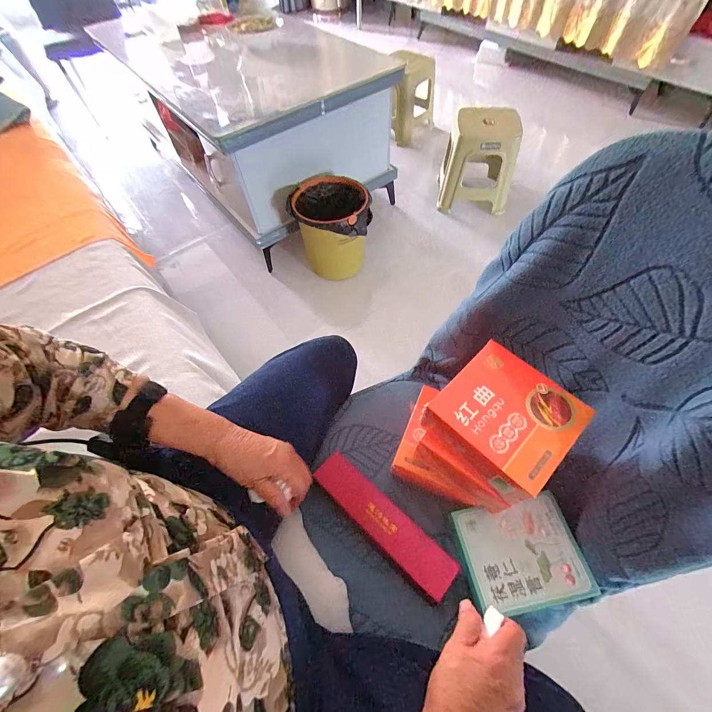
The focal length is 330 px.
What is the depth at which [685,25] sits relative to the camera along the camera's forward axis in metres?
1.551

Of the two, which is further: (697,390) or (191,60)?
(191,60)

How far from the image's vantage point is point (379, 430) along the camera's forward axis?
21.63 inches

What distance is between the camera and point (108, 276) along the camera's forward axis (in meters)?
0.876

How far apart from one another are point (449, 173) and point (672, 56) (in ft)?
4.331

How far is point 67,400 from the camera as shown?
327 millimetres

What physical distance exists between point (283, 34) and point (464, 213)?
945mm

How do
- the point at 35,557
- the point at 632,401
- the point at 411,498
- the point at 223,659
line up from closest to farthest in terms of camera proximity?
the point at 35,557 → the point at 223,659 → the point at 632,401 → the point at 411,498

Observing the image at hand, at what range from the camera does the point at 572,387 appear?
399 millimetres

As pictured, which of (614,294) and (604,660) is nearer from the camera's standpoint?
(614,294)

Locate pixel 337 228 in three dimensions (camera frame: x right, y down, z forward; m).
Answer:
(-0.060, -0.423, 1.104)

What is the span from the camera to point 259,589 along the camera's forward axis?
0.300m

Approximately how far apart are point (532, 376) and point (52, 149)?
1755 mm

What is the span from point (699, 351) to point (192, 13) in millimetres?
2148

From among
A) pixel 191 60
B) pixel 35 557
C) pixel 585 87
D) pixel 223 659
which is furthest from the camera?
pixel 585 87

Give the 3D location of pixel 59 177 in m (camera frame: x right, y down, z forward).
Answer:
(-1.034, -0.623, 1.164)

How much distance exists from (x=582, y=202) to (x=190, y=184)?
2.139 meters

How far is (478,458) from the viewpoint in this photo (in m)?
0.347

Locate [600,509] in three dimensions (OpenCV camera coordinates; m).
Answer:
(0.281, 0.177, 0.384)

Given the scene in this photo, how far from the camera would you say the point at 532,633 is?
1.363ft

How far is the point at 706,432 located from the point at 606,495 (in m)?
0.132

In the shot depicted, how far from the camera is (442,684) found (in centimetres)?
30.9

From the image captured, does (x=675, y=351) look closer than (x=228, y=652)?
No
